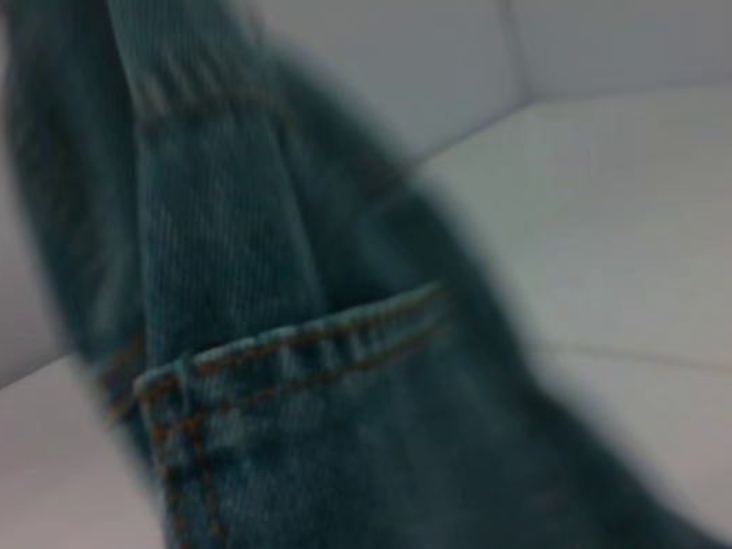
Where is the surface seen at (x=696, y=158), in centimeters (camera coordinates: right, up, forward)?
(28.2, 9.9, 71.6)

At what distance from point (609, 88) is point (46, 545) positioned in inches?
30.54

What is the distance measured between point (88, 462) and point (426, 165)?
0.551 meters

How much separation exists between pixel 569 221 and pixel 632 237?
0.076 meters

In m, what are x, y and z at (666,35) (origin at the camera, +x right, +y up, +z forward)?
(0.320, 0.256, 0.894)

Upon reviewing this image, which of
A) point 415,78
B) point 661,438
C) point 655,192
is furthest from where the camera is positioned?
point 415,78

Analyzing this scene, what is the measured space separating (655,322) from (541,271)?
12.9cm

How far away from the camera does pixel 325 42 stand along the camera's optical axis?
2.691ft

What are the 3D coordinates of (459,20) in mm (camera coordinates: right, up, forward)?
(105, 286, 938)

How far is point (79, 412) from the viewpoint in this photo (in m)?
0.576

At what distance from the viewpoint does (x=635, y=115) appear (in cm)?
91.3

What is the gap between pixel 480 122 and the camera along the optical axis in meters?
0.980

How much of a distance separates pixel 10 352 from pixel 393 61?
1.548 ft

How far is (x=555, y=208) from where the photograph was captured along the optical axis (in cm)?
69.8

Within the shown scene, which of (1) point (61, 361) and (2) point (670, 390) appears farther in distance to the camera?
(1) point (61, 361)

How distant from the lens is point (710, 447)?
346 mm

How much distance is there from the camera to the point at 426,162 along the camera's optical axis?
0.940 m

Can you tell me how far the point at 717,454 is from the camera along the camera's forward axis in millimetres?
339

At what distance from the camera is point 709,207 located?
0.604 meters

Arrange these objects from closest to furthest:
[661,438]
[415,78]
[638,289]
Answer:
[661,438] < [638,289] < [415,78]

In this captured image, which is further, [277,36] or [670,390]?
[277,36]

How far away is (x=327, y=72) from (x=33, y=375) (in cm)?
39.0

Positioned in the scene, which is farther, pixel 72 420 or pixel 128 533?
pixel 72 420
